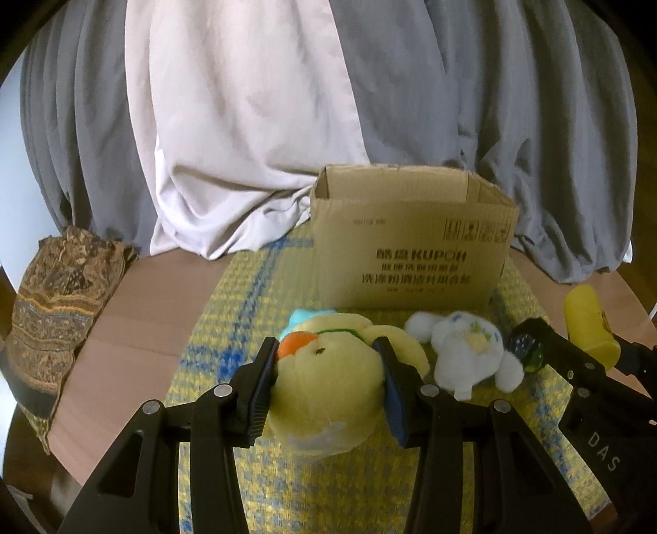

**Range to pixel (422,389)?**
7.4 centimetres

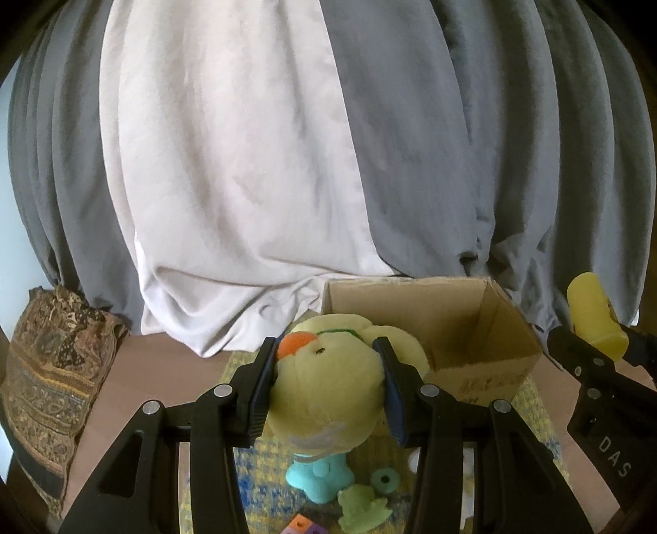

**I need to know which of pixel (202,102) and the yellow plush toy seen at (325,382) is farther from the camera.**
pixel (202,102)

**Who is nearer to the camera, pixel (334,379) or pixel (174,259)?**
pixel (334,379)

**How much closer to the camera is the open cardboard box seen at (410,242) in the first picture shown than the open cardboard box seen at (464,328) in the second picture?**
8.6 centimetres

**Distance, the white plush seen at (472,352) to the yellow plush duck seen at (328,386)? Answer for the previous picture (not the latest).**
17.0 centimetres

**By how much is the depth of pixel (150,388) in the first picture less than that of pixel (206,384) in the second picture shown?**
11.9 centimetres

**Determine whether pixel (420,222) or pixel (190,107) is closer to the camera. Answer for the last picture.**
pixel (190,107)

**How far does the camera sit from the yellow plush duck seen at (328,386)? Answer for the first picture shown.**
8.4 centimetres

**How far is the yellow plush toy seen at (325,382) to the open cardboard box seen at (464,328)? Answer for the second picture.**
33.1 centimetres

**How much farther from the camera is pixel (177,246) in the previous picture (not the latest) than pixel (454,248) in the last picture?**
15.3 centimetres

